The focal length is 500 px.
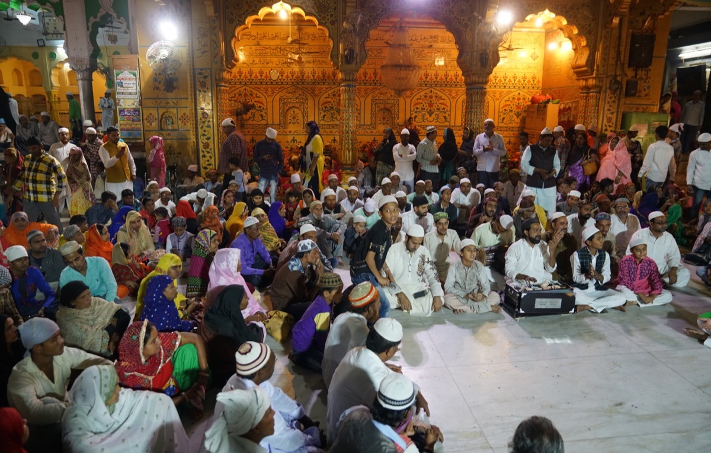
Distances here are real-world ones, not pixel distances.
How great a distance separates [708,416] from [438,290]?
245 centimetres

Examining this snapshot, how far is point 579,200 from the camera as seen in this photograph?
7484mm

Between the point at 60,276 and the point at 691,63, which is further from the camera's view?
the point at 691,63

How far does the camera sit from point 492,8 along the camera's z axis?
10125 mm

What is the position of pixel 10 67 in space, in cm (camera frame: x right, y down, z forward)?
(-1186, -544, 1709)

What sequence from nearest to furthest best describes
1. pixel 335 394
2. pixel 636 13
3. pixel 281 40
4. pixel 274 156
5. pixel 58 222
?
pixel 335 394, pixel 58 222, pixel 274 156, pixel 636 13, pixel 281 40

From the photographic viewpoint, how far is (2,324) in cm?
319

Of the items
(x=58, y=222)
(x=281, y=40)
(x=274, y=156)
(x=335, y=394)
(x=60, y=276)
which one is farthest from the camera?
(x=281, y=40)

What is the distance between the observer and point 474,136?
10.7 meters

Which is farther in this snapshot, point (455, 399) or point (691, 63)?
point (691, 63)

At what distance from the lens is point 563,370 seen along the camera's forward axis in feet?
13.3

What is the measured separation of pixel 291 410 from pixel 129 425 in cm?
89

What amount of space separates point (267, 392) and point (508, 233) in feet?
14.8

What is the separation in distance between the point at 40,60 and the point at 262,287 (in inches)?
612

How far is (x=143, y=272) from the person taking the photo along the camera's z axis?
18.8 ft

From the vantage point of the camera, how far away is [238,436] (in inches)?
91.8

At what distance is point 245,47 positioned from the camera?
41.5 feet

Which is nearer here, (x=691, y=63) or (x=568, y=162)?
(x=568, y=162)

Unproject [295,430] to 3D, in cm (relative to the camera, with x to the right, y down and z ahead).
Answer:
(-33, 113, 277)

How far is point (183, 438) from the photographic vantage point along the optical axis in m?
2.86

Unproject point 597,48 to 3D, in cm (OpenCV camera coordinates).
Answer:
(517, -380, 1063)

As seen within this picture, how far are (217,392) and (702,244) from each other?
6.69 metres

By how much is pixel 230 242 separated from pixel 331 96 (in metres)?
7.67
